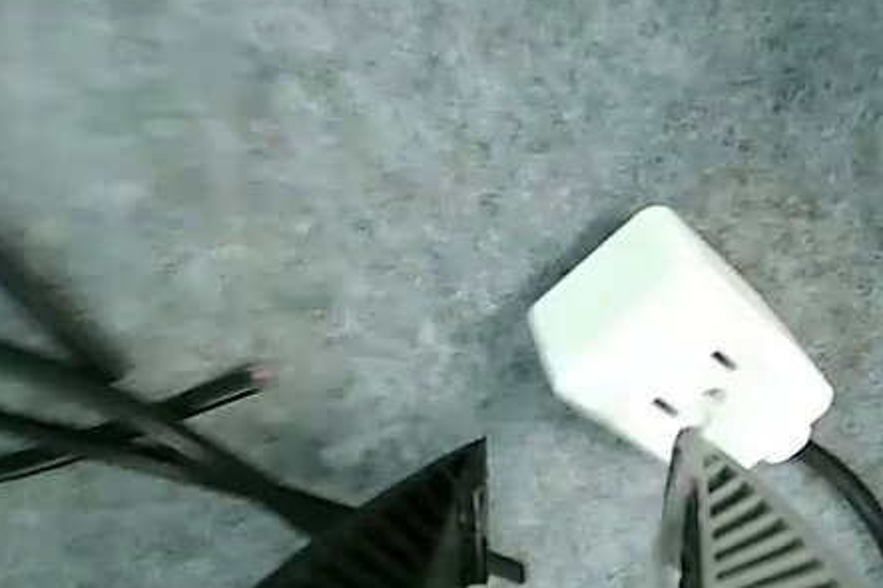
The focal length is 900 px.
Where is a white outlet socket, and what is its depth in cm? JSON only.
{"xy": [680, 339], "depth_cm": 13.7}
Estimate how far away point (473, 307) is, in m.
0.153
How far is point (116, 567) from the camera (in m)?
0.174
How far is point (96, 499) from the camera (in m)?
0.165
